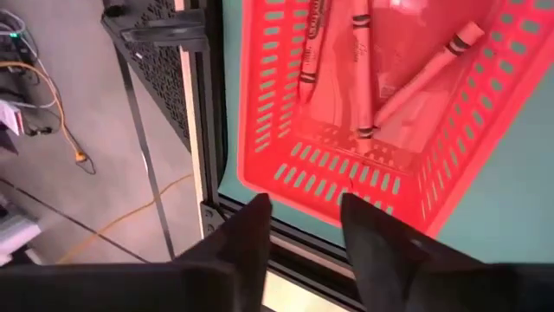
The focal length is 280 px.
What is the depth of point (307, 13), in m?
0.165
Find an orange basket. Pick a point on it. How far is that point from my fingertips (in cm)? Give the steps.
Where the fingertips would meet: at (305, 207), depth ~ 11.0 cm
Orange basket: at (286, 130), depth ~ 20.5 cm
Ahead = object depth - fingertip depth = 20.5 - 11.0 = 9.5 cm
Right of the fingertips ~ -0.5 cm
Down from the fingertips ~ -3.9 cm
Distance = sqrt(ahead**2 + right**2 + down**2) = sqrt(9.5**2 + (-0.5)**2 + (-3.9)**2) = 10.3 cm
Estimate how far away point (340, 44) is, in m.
0.167
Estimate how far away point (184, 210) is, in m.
1.199
